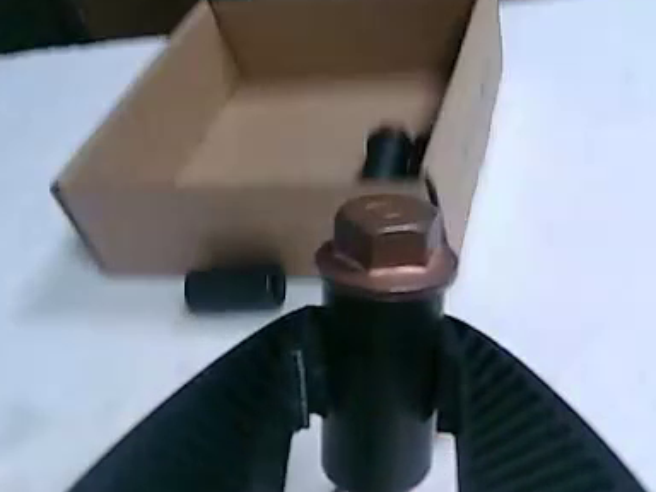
**Question:** What's the as-the-crow-flies distance from the sleeve at 376,427 to the spot at pixel 474,250? Tell me briefly.
**Answer:** It's about 166 mm.

**Question:** Which one is closer to the lens, the spot at pixel 354,402 or the spot at pixel 183,105, in this image? Tell me briefly.
**Answer:** The spot at pixel 354,402 is closer.

**Question:** In the actual world, the spot at pixel 183,105 is how far from the bolt at 386,246? Tell me briefly.
**Answer:** 285 mm

**Question:** depth from camera for the bolt at 386,246
Tell me briefly.
**Answer:** Somewhere near 120 mm.

**Question:** Depth of the sleeve at 376,427 from the viewer? Tell me briefly.
**Answer:** Depth: 132 mm.

